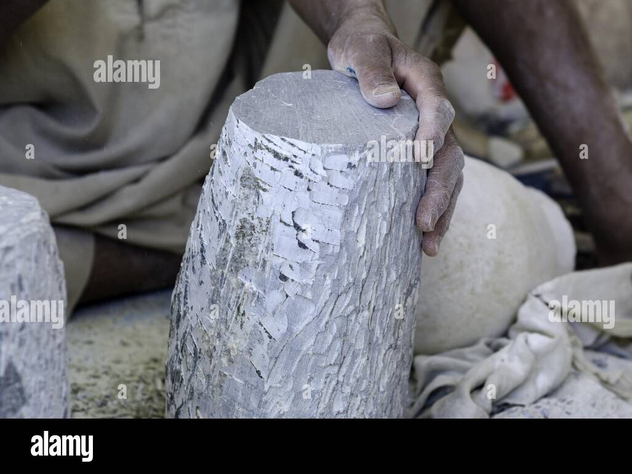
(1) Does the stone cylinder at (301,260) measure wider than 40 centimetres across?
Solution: no
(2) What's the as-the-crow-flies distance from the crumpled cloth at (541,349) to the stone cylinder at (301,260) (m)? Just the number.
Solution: 0.337
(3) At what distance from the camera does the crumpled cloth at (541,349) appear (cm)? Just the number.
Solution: 139.5
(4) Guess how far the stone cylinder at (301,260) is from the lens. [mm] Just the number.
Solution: 1156
